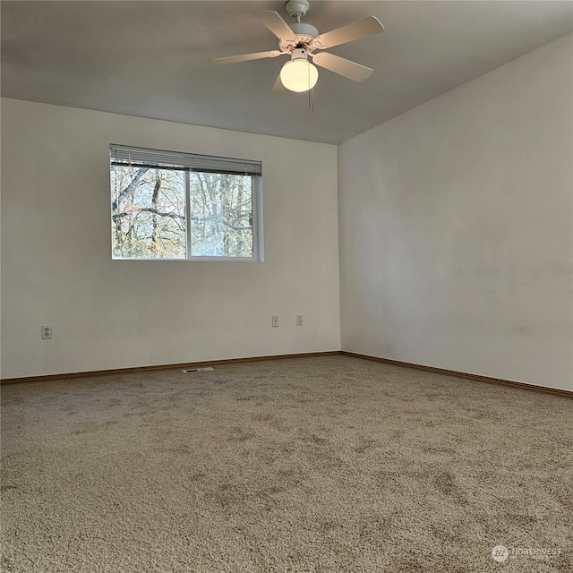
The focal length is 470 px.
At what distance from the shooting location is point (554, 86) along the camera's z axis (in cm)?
297

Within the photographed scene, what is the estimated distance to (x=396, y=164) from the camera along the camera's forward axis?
14.1 ft

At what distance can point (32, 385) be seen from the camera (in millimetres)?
3545

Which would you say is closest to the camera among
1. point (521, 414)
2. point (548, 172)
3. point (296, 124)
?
point (521, 414)

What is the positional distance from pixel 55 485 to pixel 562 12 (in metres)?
3.43

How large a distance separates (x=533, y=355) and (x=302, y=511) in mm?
2345

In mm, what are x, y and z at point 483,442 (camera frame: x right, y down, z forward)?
(855, 680, 2033)

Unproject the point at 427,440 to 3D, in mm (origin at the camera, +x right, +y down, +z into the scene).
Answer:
(623, 682, 2064)

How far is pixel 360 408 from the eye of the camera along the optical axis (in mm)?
2666

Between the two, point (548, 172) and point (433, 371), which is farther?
point (433, 371)

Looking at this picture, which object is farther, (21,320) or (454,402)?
(21,320)

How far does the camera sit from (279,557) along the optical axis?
1160 millimetres

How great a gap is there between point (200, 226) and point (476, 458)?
337 centimetres

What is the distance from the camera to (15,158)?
3.69 m

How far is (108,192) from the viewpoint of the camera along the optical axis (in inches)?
159

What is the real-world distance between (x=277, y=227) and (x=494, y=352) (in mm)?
2387

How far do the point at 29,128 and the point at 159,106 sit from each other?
1036 millimetres

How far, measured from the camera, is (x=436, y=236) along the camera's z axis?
3.87 m

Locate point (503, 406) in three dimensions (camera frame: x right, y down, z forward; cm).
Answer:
(125, 69, 268)

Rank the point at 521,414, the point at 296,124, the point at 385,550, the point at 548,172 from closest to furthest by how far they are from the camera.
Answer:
the point at 385,550 < the point at 521,414 < the point at 548,172 < the point at 296,124

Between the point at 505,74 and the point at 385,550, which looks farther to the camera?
the point at 505,74

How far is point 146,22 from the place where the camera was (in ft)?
8.80

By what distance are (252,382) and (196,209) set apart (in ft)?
6.21
